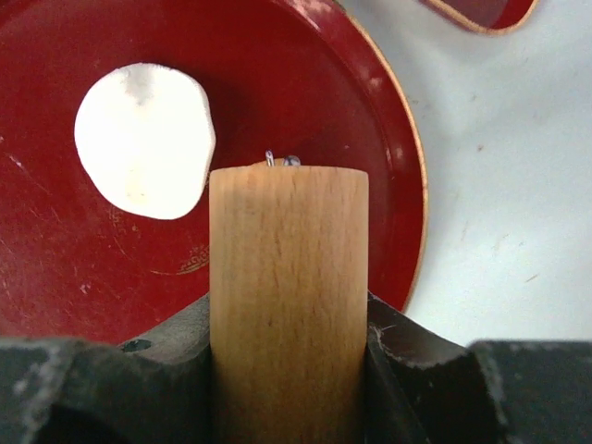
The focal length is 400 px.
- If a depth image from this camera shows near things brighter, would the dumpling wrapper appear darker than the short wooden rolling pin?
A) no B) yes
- B) yes
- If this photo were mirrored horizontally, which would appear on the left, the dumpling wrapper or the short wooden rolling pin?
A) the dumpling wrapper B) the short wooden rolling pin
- B) the short wooden rolling pin
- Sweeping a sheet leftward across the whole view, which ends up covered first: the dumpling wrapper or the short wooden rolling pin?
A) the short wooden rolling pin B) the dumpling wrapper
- A) the short wooden rolling pin
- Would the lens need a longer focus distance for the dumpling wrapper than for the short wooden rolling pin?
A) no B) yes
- B) yes
